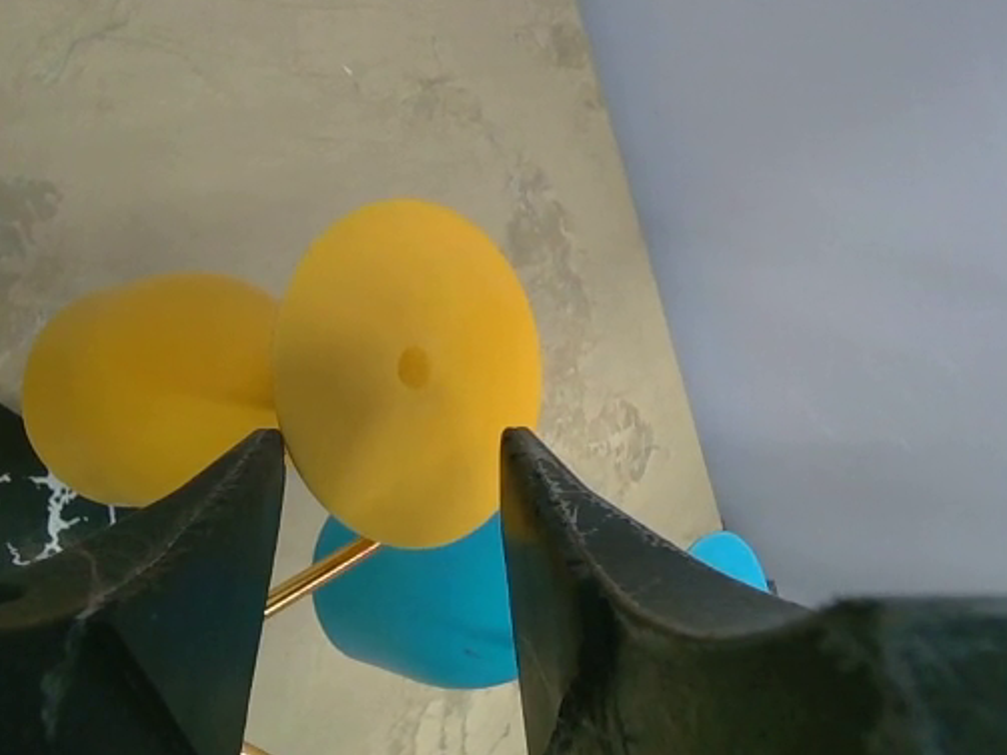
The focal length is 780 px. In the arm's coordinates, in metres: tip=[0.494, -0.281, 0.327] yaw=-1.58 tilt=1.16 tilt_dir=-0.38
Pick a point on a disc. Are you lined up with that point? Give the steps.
Disc: pixel (405, 345)
Going straight down, the gripper lands at: (363, 445)
Gap right in the image ~ 0.007 m
Gap up in the image ~ 0.021 m
Image right, in the arm's axes = (cos(yaw), sin(yaw)) = (cos(-1.58), sin(-1.58)) = (-0.009, -1.000)
Image up, in the arm's axes = (-sin(yaw), cos(yaw)) = (1.000, -0.009)
Move = gap right * image right + gap up * image up = 0.007 * (-0.009, -1.000) + 0.021 * (1.000, -0.009) = (0.021, -0.007) m
Goal = tip + move = (0.494, -0.281) + (0.021, -0.007) = (0.515, -0.288) m
Distance to move = sqrt(0.021**2 + (-0.007)**2) = 0.022 m
Lined up (within 0.02 m)? 0.022 >= 0.02, so no
